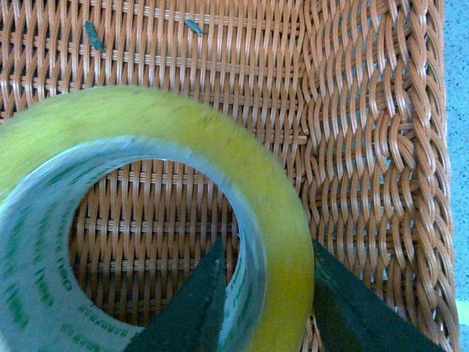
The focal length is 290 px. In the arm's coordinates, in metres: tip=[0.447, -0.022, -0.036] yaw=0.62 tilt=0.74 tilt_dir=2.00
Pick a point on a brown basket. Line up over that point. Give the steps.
Brown basket: at (335, 82)
Spot straight below the gripper: (257, 245)
Error right in the picture ≈ 0.043 m
Error up in the picture ≈ 0.076 m
Picture right, in the arm's axes = (cos(yaw), sin(yaw)) = (cos(0.62), sin(0.62)) = (0.814, 0.581)
Picture up, in the arm's axes = (-sin(yaw), cos(yaw)) = (-0.581, 0.814)
Move = error right × picture right + error up × picture up = 0.043 × (0.814, 0.581) + 0.076 × (-0.581, 0.814) = (-0.009, 0.087) m
Goal = tip + move = (0.447, -0.022) + (-0.009, 0.087) = (0.438, 0.065) m
Length of the move = √((-0.009)² + 0.087²) = 0.087 m
Lined up before moving (within 0.02 m)? 0.087 ≥ 0.02, so no
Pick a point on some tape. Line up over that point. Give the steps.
Tape: at (74, 137)
Spot straight below the gripper: (257, 245)
Error right in the picture ≈ -0.055 m
Error up in the picture ≈ 0.027 m
Picture right, in the arm's axes = (cos(yaw), sin(yaw)) = (cos(0.62), sin(0.62)) = (0.814, 0.581)
Picture up, in the arm's axes = (-sin(yaw), cos(yaw)) = (-0.581, 0.814)
Move = error right × picture right + error up × picture up = -0.055 × (0.814, 0.581) + 0.027 × (-0.581, 0.814) = (-0.060, -0.010) m
Goal = tip + move = (0.447, -0.022) + (-0.060, -0.010) = (0.387, -0.032) m
Length of the move = √((-0.060)² + (-0.010)²) = 0.061 m
Lined up before moving (within 0.02 m)? 0.061 ≥ 0.02, so no
